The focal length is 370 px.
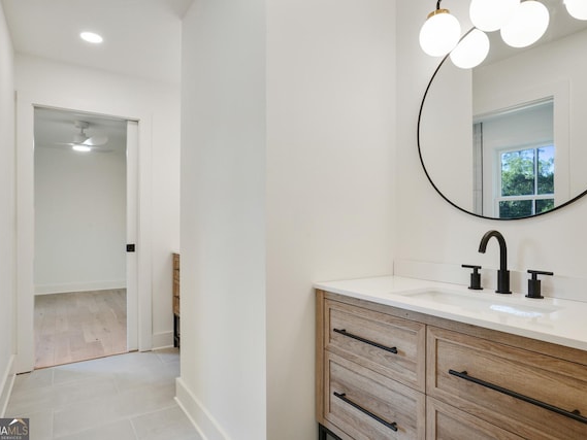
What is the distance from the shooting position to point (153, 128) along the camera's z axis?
134 inches

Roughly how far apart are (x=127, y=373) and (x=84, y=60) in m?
2.55

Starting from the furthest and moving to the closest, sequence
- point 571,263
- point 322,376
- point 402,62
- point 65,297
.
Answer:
point 65,297 → point 402,62 → point 322,376 → point 571,263

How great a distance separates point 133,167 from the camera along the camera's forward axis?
339 cm

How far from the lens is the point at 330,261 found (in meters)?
1.62

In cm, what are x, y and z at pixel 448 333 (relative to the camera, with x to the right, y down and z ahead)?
(46, 34, 109)

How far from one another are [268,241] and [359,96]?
2.77 feet

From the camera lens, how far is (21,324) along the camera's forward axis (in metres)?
2.83

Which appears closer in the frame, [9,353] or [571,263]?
[571,263]

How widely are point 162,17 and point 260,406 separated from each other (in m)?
2.38

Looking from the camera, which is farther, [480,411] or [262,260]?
[262,260]

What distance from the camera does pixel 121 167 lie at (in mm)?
6246

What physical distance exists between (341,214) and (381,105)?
0.61 m

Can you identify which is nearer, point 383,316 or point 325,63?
point 383,316

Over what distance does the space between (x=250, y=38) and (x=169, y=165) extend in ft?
7.08

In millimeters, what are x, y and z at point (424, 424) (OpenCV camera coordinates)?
(411, 641, 1146)

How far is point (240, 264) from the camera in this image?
163cm

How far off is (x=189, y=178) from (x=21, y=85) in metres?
1.83

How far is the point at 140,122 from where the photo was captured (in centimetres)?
335

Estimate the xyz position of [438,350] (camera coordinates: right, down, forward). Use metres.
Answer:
(0.45, 0.40, 1.12)

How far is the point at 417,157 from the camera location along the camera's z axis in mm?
1785

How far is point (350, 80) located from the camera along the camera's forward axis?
170 cm

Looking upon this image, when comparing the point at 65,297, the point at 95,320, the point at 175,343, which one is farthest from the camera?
the point at 65,297
